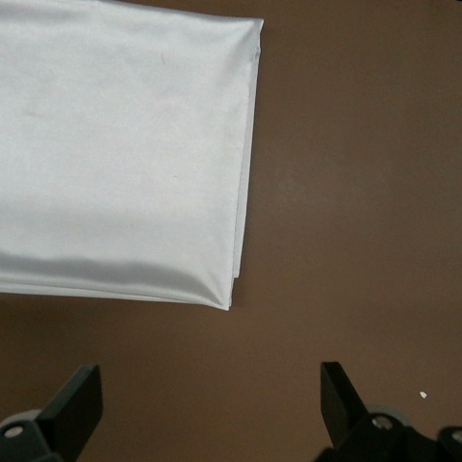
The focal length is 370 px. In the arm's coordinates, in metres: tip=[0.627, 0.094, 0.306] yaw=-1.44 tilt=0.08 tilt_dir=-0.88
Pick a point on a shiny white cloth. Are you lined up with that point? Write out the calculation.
Shiny white cloth: pixel (90, 122)
Where the gripper would land: (209, 264)
Error right in the image ~ -0.137 m
Error up in the image ~ 0.172 m
Image right, in the arm's axes = (cos(yaw), sin(yaw)) = (cos(-1.44), sin(-1.44)) = (0.130, -0.991)
Image up, in the arm's axes = (-sin(yaw), cos(yaw)) = (0.991, 0.130)
Move = error right * image right + error up * image up = -0.137 * (0.130, -0.991) + 0.172 * (0.991, 0.130) = (0.153, 0.158) m
New position = tip + move = (0.627, 0.094) + (0.153, 0.158) = (0.780, 0.252) m
Length of the move = sqrt(0.153**2 + 0.158**2) = 0.220 m
Lined up (within 0.02 m)? 0.220 >= 0.02, so no
